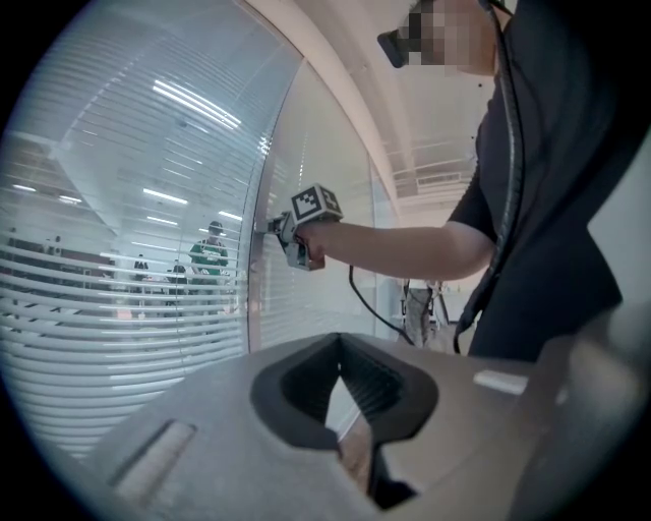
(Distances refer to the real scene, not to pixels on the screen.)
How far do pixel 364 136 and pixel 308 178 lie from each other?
1.291 meters

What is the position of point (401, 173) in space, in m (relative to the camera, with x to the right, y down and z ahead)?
(1.558, -1.829, 2.821)

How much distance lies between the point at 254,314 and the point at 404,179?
147.27 inches

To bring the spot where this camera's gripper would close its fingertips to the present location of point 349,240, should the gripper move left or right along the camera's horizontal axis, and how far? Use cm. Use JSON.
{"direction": "right", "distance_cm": 3.0}

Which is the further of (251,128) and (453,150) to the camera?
(453,150)

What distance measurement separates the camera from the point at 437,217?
9.336 feet

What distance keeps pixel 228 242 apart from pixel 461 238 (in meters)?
0.450

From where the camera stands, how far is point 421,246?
225 millimetres

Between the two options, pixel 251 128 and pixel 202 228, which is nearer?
pixel 202 228

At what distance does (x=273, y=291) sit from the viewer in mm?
385

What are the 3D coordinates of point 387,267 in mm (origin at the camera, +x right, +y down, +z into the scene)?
(101, 13, 251)

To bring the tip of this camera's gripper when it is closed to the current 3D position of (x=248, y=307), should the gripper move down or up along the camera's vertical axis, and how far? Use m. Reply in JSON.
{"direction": "down", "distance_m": 0.058}

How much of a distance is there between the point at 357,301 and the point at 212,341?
2.457 feet

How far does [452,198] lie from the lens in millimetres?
2513

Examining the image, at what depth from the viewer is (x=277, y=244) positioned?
1.337ft

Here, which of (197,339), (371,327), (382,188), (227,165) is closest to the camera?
(197,339)

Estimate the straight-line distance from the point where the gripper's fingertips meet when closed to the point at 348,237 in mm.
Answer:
180

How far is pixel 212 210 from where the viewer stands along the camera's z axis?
10.64 inches

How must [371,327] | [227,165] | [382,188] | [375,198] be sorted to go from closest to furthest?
[227,165], [371,327], [375,198], [382,188]

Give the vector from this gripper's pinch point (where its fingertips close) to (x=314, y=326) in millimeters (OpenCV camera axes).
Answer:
(-54, 186, 414)

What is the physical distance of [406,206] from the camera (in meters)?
3.014

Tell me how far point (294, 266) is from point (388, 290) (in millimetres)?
1503

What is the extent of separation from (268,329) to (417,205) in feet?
11.675

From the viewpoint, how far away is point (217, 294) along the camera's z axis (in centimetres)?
27.4

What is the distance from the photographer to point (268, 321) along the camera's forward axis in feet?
1.189

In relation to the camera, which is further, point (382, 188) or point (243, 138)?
point (382, 188)

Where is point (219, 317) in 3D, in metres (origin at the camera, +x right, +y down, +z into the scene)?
(-0.226, 0.122, 0.270)
